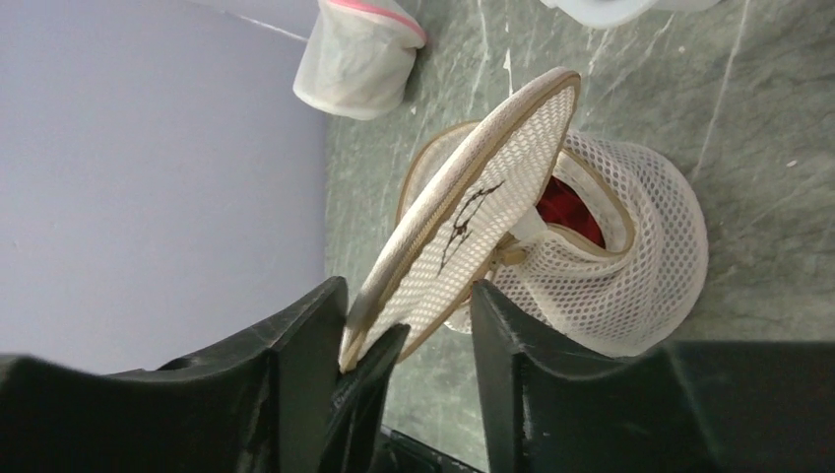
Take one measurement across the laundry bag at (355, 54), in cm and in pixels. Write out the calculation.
Actual span: about 14.9 cm
Endpoints: (308, 40), (410, 72)
Span in the image = sqrt((410 - 308)^2 + (72 - 40)^2) = 107 px
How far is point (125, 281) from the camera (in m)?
0.660
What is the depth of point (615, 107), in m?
0.335
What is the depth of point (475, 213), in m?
0.174
